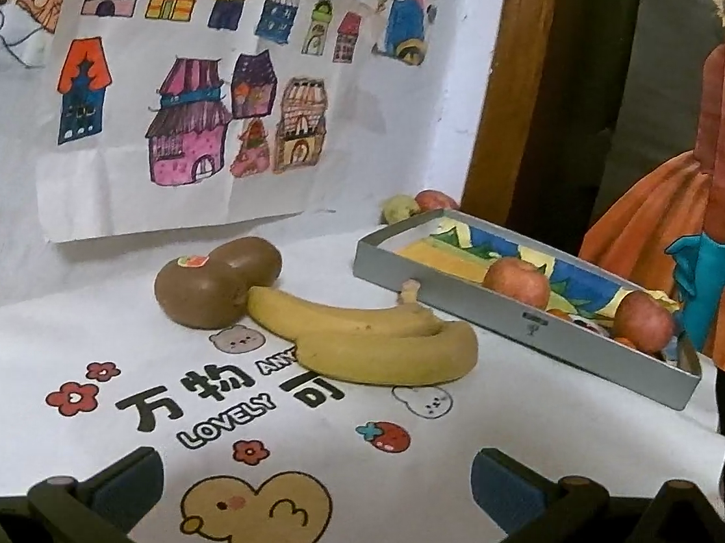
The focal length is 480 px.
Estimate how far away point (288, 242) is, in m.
0.524
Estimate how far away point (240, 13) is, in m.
0.340
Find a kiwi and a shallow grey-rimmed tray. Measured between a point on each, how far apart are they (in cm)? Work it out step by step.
Kiwi: at (202, 293), depth ≈ 31.5 cm
Shallow grey-rimmed tray: at (671, 381), depth ≈ 33.0 cm
Difference in the image plane ≈ 38.6 cm
Depth difference = 33.0 − 31.5 = 1.5 cm
Distance = √(difference in the image plane² + depth difference²) = √(38.6² + 1.5²) = 38.6 cm
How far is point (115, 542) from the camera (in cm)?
7.2
